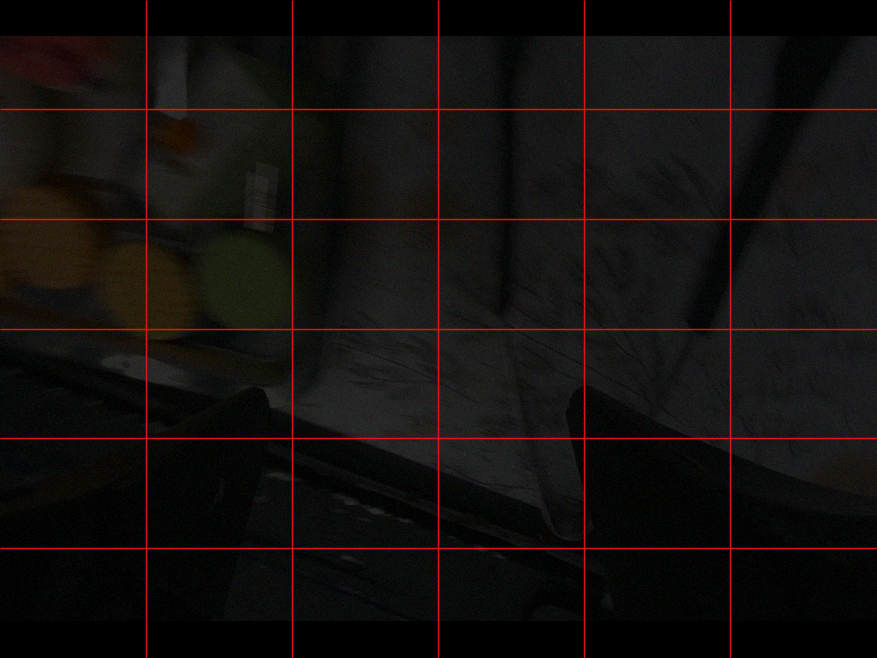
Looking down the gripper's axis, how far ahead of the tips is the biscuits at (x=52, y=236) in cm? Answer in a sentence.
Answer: It's 11 centimetres.
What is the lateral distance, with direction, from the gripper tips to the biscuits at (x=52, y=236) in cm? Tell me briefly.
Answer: 17 centimetres to the left, approximately.
